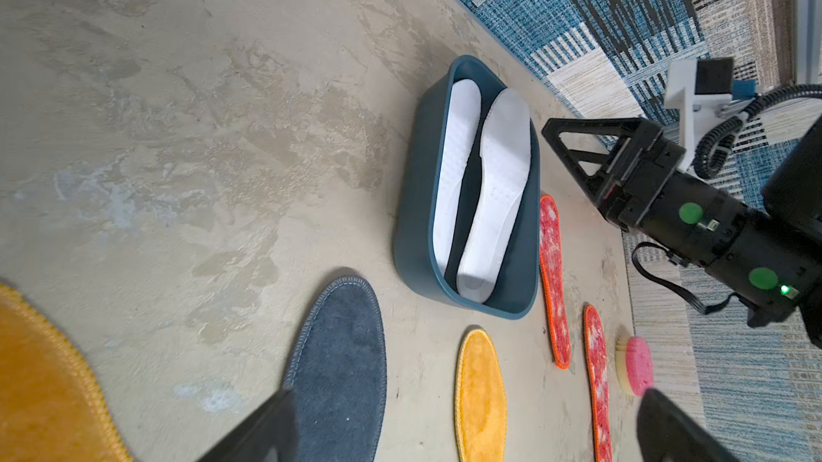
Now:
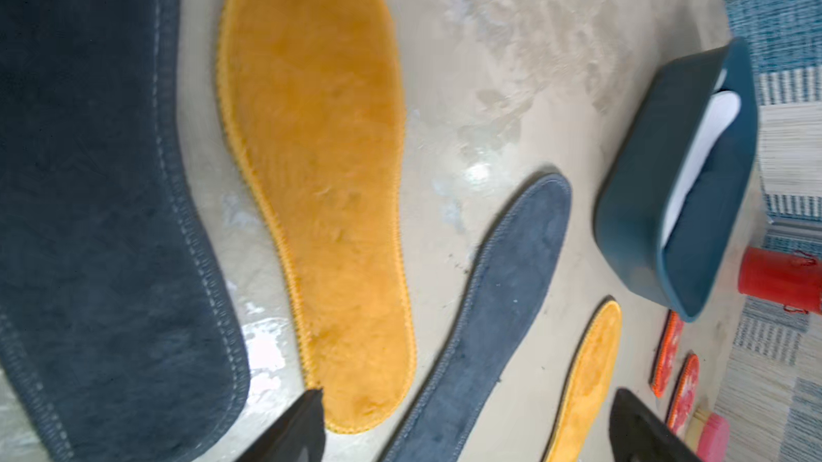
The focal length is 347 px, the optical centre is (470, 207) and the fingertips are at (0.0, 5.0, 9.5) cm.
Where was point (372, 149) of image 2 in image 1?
[46, 432]
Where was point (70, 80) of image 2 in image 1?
out of view
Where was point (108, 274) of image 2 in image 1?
out of view
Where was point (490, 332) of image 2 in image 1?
out of view
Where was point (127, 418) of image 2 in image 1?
out of view
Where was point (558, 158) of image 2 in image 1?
[339, 258]
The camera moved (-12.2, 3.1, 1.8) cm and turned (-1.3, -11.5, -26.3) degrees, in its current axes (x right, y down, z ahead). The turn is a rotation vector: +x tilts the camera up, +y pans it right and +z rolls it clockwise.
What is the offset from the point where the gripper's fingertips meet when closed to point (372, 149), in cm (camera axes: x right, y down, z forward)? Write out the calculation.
Match in image 1: (46, 432)
Lens distortion: small
Corrected for the turn = (46, 432) rotated by (1.3, 11.5, 26.3) degrees = (149, 225)
Disparity in x = 149 - 372 = -223 px
Pixels from centre = 149 - 470 = -321 px
Depth = (focal length * move right - pixels from centre * move ahead) / disparity = (347 * (-12.2) - (-321) * 1.8) / (-223) = (-4233.4 - (-577.8)) / (-223) = -3655.6 / (-223) = 16.4 cm
Right of the camera = (x - centre x) * depth / focal length = (372 - 470) * 16.4 / 347 = -4.6 cm
Down from the camera = (y - centre y) * depth / focal length = (149 - 207) * 16.4 / 347 = -2.7 cm
From the fingertips = (right, down, depth) - fingertips = (-4.6, -2.7, 16.4) - (0.0, 5.0, 9.5) = (-4.6, -7.7, 6.9) cm
Between the fingers? no
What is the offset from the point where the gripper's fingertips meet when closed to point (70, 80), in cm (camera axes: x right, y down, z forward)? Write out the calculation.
Match in image 1: out of view, so can't triangulate
Depth by eye ≈ 10.8 cm
Right of the camera ≈ -12.5 cm
Down from the camera ≈ -3.7 cm
From the fingertips = (right, down, depth) - fingertips = (-12.5, -3.7, 10.8) - (0.0, 5.0, 9.5) = (-12.5, -8.7, 1.3) cm
Between the fingers? no
